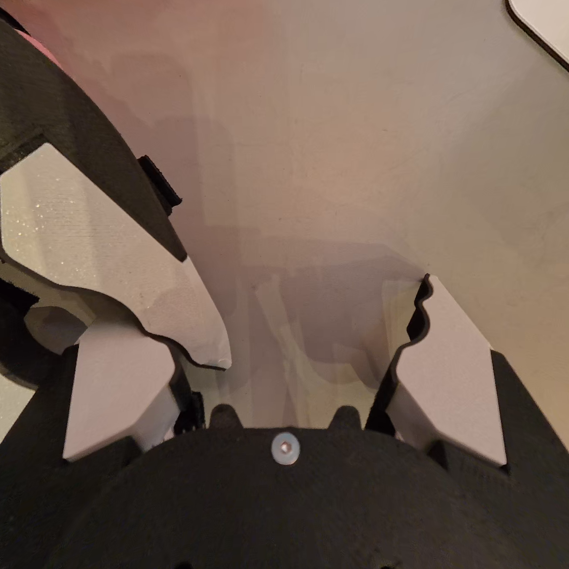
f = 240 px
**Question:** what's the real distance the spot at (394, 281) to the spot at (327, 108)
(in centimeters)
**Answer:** Around 12.2 cm

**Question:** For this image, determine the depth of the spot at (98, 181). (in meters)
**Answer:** Around 0.061 m

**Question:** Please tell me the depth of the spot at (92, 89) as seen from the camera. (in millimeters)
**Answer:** Around 159 mm

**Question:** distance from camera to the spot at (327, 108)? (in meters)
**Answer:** Around 0.159 m

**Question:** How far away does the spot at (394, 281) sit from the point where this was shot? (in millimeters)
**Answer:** Around 140 mm

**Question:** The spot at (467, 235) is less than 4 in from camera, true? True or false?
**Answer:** False

